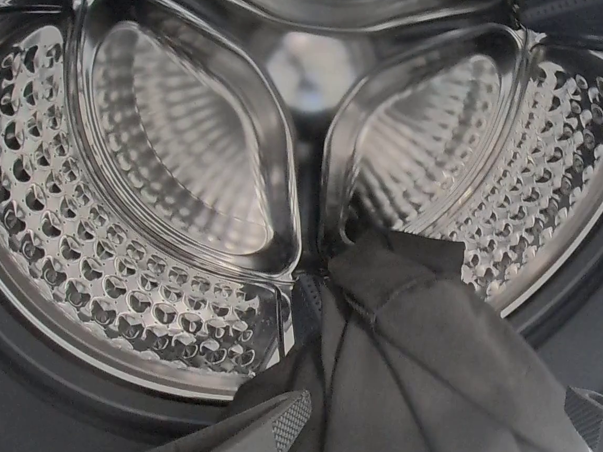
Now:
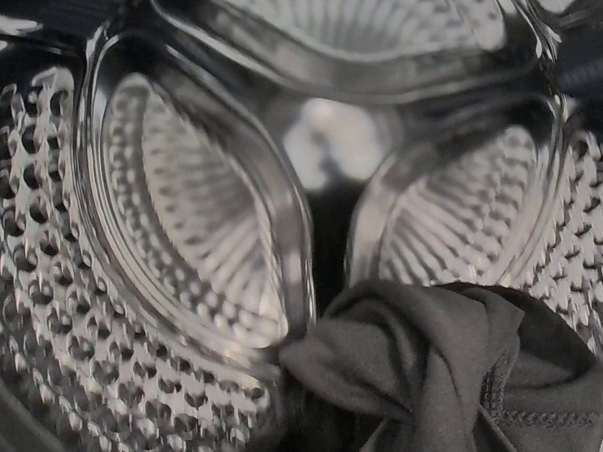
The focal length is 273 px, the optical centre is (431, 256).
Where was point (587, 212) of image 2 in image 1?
[541, 133]
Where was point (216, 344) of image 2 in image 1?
[209, 254]
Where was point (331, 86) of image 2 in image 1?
[308, 19]
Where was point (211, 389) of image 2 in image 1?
[209, 294]
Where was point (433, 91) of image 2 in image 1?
[405, 21]
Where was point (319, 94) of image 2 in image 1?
[298, 26]
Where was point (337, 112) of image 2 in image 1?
[313, 41]
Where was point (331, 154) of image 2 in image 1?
[307, 78]
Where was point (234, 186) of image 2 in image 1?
[222, 111]
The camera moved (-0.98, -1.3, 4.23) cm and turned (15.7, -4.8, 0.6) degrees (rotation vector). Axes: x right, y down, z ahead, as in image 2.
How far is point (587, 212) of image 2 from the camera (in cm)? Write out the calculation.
In image 1: (541, 133)
Lens distortion: too large to triangulate
Depth by eye ~ 23.8 cm
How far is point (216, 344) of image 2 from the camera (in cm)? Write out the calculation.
In image 1: (209, 254)
Lens distortion: too large to triangulate
Depth by eye ~ 22.2 cm
